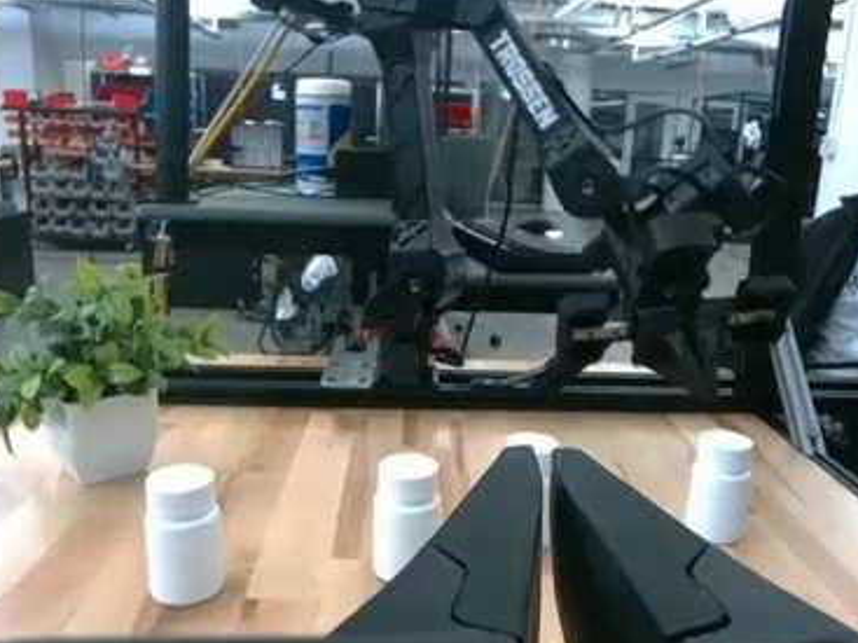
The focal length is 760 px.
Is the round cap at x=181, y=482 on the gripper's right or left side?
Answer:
Left.
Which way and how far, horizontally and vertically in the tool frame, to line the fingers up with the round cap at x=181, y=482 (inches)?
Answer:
7.3 in left, 6.7 in down.
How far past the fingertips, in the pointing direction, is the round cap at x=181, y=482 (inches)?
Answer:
Approx. 11.6 in.
